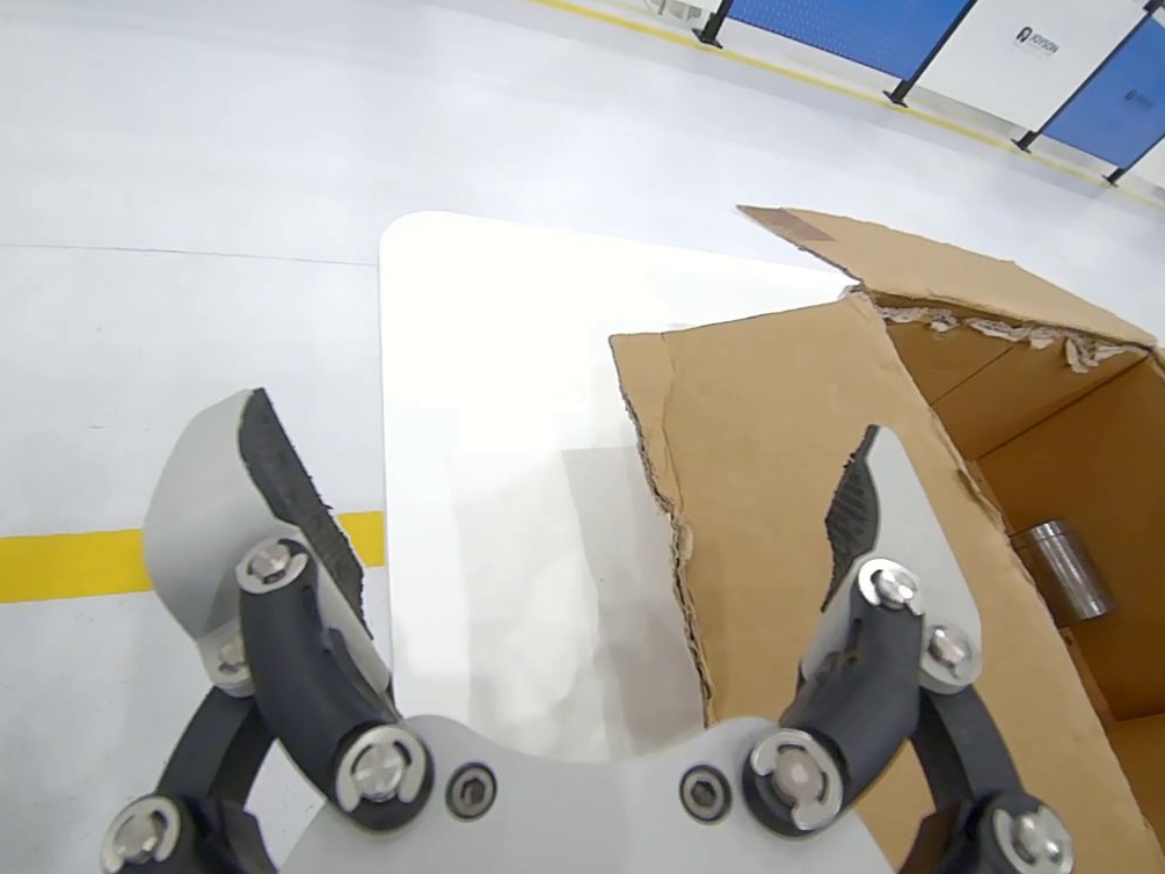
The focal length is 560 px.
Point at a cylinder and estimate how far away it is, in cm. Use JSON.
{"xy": [1063, 569], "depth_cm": 38.2}
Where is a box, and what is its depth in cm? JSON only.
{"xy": [793, 430], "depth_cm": 21.6}
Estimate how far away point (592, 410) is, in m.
0.36
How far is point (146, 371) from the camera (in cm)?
95.0
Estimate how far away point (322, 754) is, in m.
0.06
